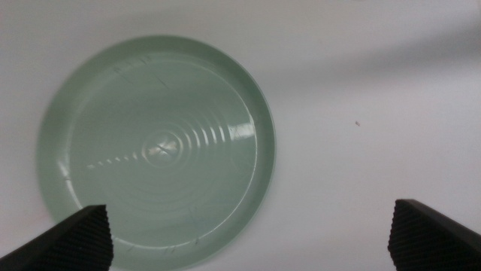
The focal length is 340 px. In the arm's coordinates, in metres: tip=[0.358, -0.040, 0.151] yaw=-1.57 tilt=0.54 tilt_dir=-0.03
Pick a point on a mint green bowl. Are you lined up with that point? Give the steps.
Mint green bowl: pixel (155, 149)
Going straight down, the gripper lands at: (244, 215)
Error right in the image ≈ -0.069 m
Error up in the image ≈ 0.050 m
Image right, in the arm's axes = (cos(yaw), sin(yaw)) = (cos(-1.57), sin(-1.57)) = (0.001, -1.000)
Image up, in the arm's axes = (-sin(yaw), cos(yaw)) = (1.000, 0.001)
Move = error right × image right + error up × image up = -0.069 × (0.001, -1.000) + 0.050 × (1.000, 0.001) = (0.050, 0.069) m
New position = tip + move = (0.358, -0.040) + (0.050, 0.069) = (0.408, 0.029) m
Length of the move = √(0.050² + 0.069²) = 0.085 m
Lined up (within 0.02 m)? 0.085 ≥ 0.02, so no
